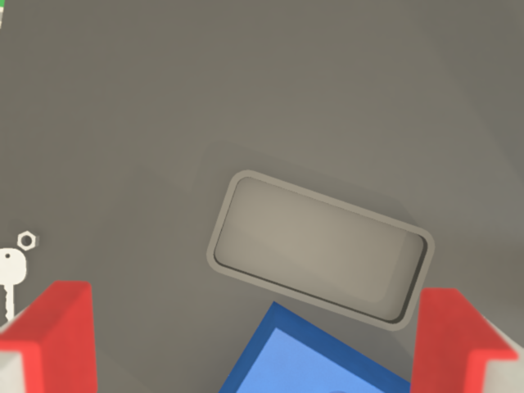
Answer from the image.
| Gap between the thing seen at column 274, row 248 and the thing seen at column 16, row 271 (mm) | 138 |
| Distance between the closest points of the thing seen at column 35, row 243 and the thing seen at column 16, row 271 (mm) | 4 |
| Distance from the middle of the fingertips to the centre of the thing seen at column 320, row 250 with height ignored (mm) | 45 |
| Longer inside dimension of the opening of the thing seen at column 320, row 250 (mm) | 146 |
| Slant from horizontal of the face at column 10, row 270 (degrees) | 0 |
